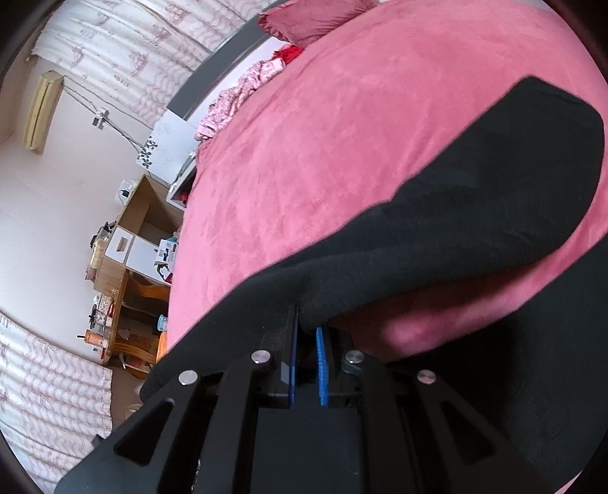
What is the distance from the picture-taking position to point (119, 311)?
944 millimetres

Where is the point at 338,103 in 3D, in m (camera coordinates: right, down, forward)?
(0.067, -0.294, 0.386)

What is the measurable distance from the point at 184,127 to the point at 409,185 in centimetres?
174.0

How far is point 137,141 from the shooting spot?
1.393m

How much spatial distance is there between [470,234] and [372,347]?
0.320 ft

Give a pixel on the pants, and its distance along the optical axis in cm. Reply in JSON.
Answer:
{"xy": [475, 213], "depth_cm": 12.2}

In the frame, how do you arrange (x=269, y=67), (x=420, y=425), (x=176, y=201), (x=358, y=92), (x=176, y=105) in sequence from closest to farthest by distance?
(x=420, y=425) < (x=358, y=92) < (x=269, y=67) < (x=176, y=105) < (x=176, y=201)

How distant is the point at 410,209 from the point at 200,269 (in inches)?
17.32

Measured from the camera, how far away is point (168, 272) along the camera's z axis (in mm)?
1336

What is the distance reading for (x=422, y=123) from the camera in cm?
23.5

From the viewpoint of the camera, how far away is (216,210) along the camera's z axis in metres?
0.539

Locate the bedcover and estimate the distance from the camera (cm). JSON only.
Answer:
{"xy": [342, 133], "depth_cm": 33.2}

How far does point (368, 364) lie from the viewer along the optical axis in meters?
0.072

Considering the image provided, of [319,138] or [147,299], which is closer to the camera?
[319,138]

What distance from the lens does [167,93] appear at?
3.757 ft

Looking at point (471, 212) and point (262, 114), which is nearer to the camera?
point (471, 212)

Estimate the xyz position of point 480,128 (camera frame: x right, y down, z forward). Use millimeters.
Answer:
(159, -112, 142)

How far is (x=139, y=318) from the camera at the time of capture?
1321mm

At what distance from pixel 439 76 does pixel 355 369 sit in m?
0.417
